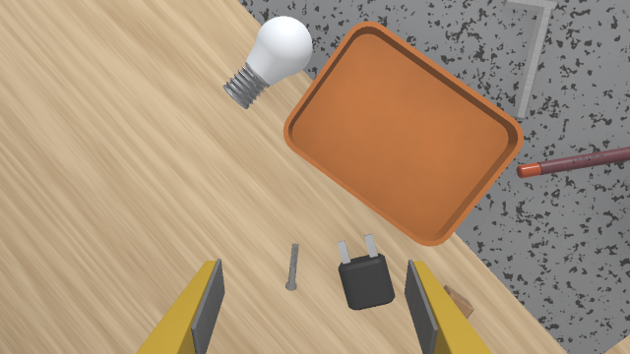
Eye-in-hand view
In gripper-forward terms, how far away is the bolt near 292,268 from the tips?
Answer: 12.6 centimeters
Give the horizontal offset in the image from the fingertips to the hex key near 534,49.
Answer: right: 15.9 centimeters
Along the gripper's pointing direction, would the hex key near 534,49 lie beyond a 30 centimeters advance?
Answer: nope
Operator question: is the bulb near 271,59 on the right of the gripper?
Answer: nope
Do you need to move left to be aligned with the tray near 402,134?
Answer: nope
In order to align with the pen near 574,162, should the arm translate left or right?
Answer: right
